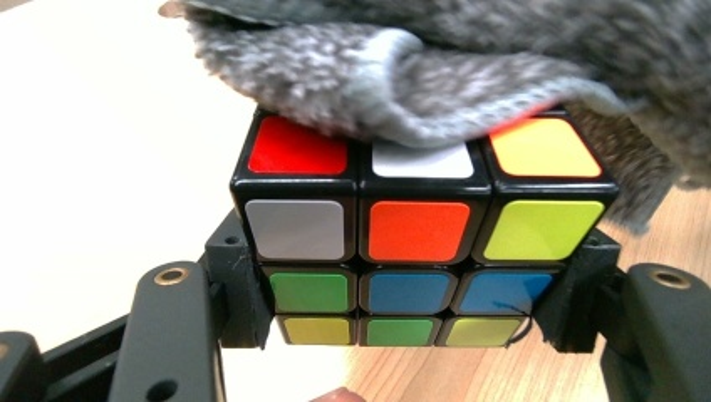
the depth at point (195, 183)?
approximately 223 mm

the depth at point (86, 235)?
approximately 203 mm

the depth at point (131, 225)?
approximately 206 mm

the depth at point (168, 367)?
approximately 49 mm

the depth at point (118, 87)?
approximately 289 mm

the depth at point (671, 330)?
approximately 54 mm

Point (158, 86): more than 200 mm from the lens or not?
yes

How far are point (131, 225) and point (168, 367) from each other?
approximately 187 mm

